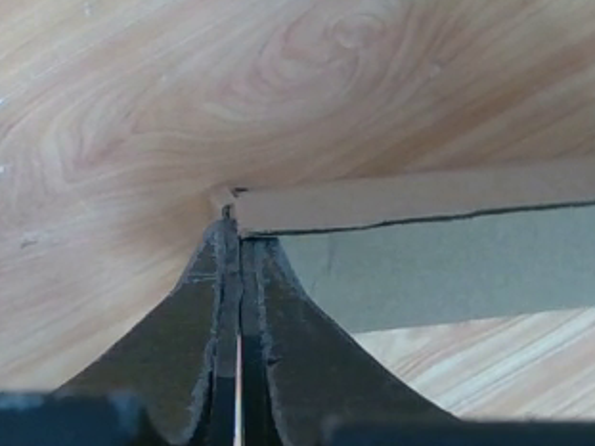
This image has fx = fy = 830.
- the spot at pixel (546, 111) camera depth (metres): 0.249
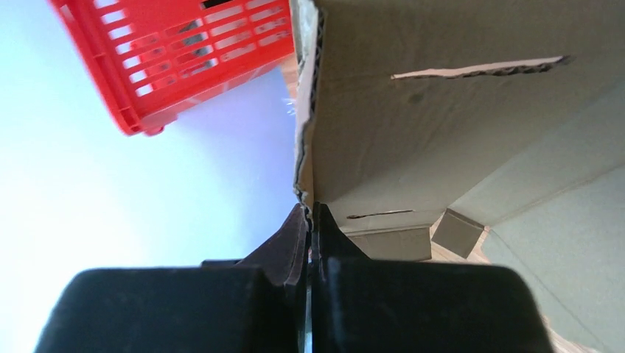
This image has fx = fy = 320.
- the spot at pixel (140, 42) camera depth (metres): 0.335
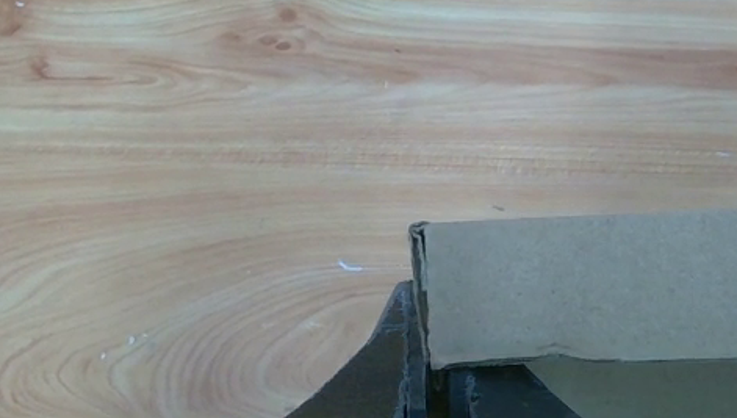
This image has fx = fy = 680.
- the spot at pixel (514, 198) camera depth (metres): 0.189
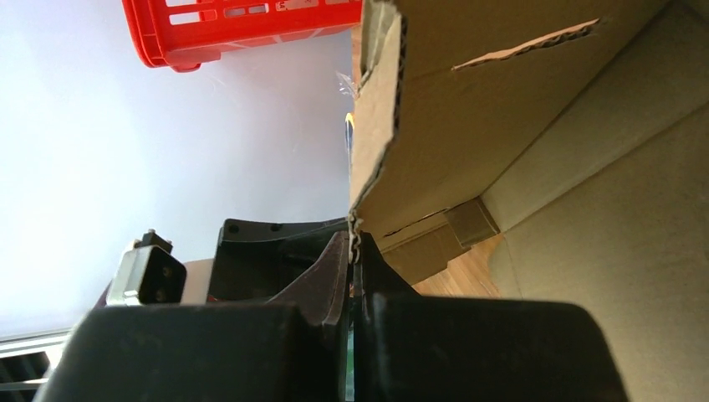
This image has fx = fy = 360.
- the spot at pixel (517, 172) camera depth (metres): 0.175
